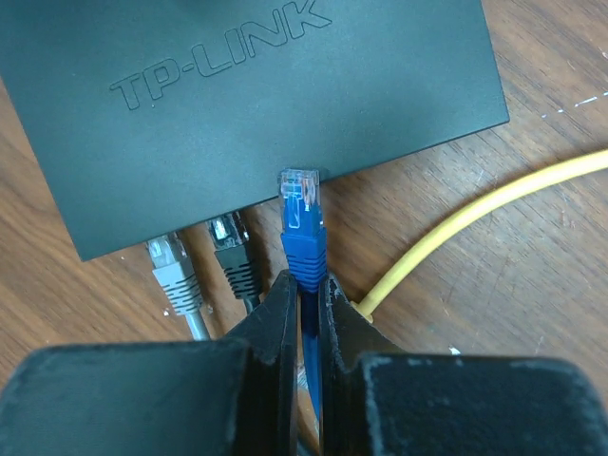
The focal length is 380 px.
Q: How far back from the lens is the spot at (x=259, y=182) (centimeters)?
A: 12.4
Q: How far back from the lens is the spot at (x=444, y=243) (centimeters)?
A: 14.2
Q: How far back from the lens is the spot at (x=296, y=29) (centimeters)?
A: 11.2
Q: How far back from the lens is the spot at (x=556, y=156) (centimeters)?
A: 12.9
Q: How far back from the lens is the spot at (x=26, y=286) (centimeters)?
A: 18.4
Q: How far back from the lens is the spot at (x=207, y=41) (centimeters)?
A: 11.7
